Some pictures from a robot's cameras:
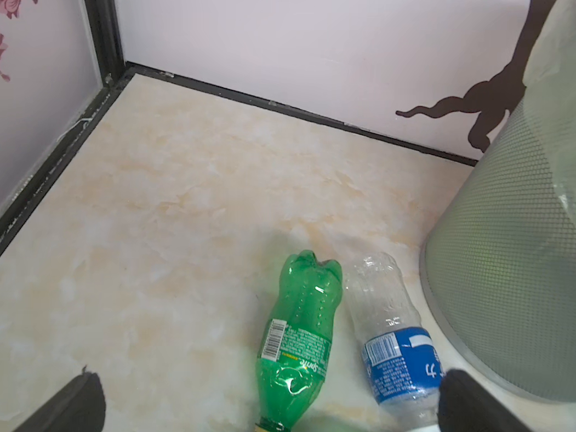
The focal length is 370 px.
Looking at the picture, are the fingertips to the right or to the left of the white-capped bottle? left
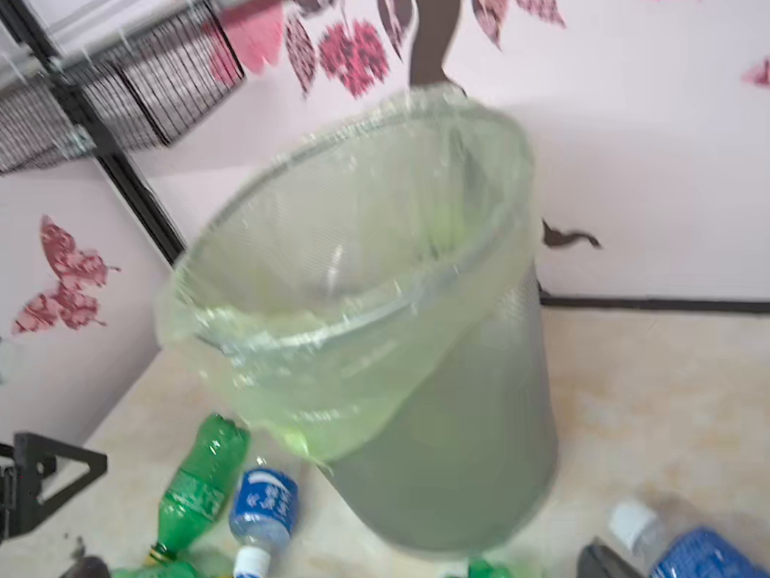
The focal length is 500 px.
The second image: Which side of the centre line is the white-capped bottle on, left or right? left
